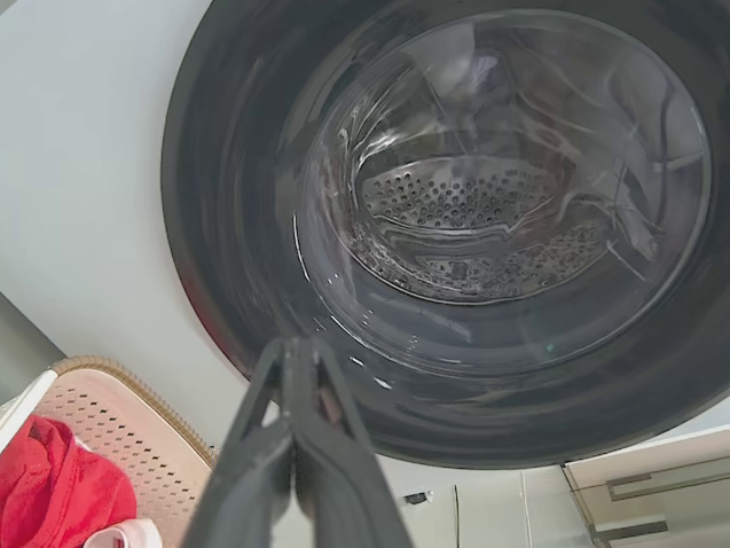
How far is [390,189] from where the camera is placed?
46.3cm

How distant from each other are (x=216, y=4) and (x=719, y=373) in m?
0.46

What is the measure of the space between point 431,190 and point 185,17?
220 millimetres

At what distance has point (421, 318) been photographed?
501 millimetres

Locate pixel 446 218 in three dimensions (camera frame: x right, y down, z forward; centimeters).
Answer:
(6.6, -4.4, 48.0)

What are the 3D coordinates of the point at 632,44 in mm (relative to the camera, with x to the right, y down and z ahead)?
(163, -140, 380)

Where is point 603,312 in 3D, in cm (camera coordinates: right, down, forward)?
(19.8, 3.4, 49.4)

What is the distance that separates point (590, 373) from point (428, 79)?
0.905 feet

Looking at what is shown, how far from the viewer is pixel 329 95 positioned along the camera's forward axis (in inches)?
15.44

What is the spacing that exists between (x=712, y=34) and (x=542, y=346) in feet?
0.83

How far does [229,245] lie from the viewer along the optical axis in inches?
17.13

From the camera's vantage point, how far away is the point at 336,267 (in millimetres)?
468

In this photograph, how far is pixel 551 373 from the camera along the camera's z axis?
50.0cm

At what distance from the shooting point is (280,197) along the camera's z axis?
422 millimetres

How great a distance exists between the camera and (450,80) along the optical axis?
412mm

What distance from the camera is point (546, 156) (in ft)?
1.47

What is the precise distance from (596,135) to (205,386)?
410 mm

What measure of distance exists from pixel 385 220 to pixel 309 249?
6.8cm

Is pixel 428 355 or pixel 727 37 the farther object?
pixel 428 355
